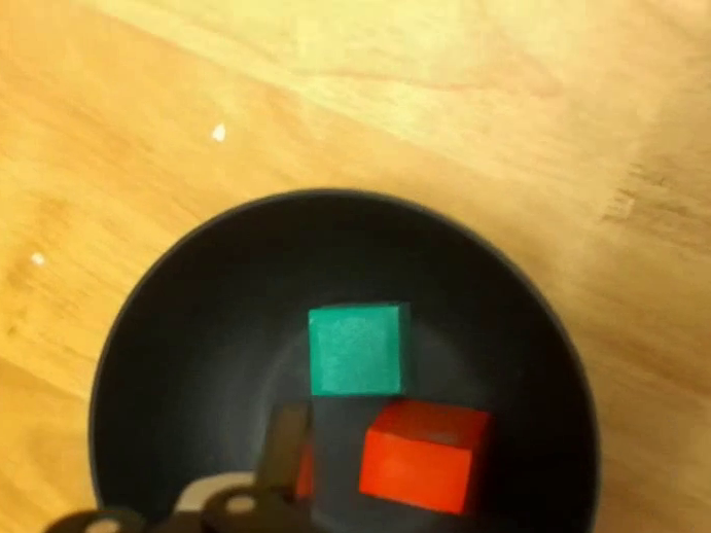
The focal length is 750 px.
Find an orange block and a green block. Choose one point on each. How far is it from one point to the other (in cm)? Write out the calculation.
Orange block: at (419, 470), depth ≈ 25.6 cm
Green block: at (356, 352), depth ≈ 27.2 cm
Offset across the image ≈ 4.6 cm
Depth offset = 27.2 - 25.6 = 1.6 cm
Distance = sqrt(offset across the image^2 + depth offset^2) = sqrt(4.6^2 + 1.6^2) = 4.9 cm
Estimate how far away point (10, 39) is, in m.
0.33
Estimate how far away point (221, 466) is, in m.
0.31
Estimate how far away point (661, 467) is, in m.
0.28
